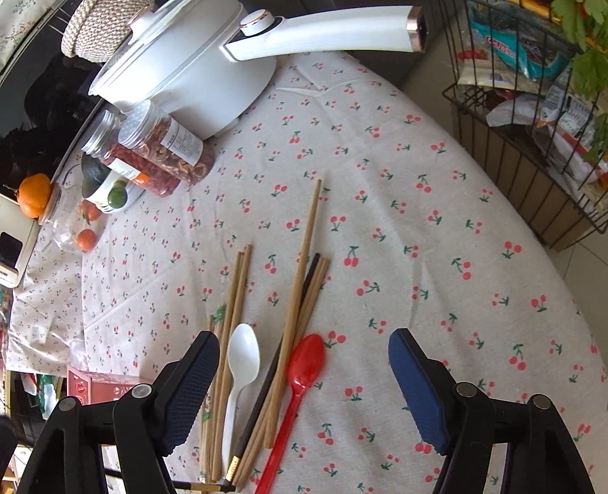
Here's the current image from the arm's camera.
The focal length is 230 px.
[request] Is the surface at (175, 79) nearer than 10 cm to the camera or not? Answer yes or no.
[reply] No.
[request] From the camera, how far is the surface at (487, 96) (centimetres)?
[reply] 27.9 cm.
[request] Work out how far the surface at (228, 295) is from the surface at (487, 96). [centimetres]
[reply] 41.9 cm.
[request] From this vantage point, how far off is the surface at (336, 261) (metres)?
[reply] 0.231 m.
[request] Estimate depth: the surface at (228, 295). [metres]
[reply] 0.261 m.
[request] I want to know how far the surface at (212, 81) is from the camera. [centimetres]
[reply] 26.9 cm.
